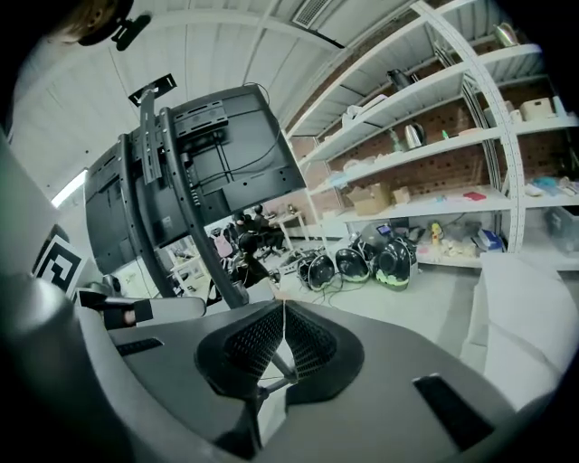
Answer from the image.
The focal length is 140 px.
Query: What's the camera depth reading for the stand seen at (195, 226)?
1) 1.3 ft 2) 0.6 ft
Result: 1
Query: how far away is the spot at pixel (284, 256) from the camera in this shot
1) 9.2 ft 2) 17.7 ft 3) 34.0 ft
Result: 1
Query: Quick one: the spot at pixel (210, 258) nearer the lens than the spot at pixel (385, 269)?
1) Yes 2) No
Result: 1
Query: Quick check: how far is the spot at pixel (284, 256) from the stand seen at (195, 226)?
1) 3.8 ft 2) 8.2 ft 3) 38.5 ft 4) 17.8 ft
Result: 2
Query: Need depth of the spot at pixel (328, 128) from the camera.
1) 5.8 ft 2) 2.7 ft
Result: 1
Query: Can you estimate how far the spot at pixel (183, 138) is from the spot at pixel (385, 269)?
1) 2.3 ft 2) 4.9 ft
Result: 2
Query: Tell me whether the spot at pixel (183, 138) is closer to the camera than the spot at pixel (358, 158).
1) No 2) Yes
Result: 2
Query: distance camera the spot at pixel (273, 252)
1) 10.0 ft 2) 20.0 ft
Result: 1
